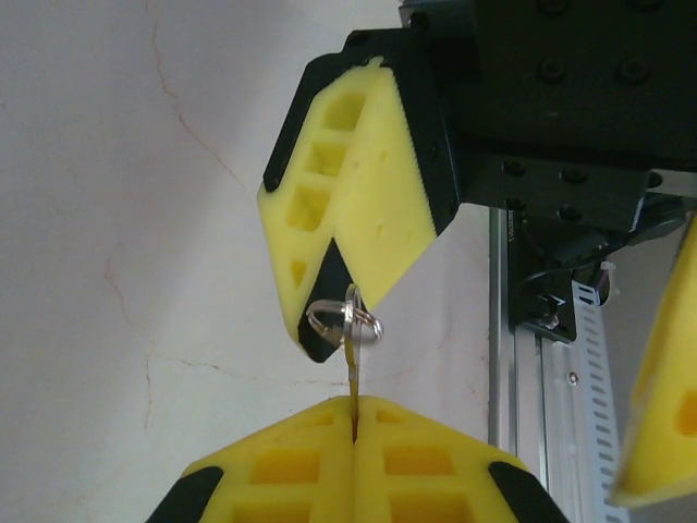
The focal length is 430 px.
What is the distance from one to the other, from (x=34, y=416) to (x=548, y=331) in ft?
1.148

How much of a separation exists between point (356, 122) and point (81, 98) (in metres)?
0.247

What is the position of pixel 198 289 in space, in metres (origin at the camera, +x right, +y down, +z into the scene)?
(-0.088, 0.017, 0.249)

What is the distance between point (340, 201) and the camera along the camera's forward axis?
0.296ft

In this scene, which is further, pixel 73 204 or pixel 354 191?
pixel 73 204

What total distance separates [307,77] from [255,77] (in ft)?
0.844

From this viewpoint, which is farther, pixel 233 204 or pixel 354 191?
pixel 233 204

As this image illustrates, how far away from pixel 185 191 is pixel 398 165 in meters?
0.203

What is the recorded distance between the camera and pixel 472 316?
0.338m

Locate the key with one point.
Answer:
(354,371)

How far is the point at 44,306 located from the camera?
211 mm

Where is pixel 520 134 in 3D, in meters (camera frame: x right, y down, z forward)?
(0.046, -0.034, 0.115)

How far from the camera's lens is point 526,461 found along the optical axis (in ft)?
0.990

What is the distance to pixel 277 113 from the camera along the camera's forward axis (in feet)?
1.083

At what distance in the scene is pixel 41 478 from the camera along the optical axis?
18.5 centimetres

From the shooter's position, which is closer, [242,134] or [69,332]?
[69,332]

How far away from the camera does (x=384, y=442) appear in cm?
7.1

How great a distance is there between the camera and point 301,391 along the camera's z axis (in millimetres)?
252
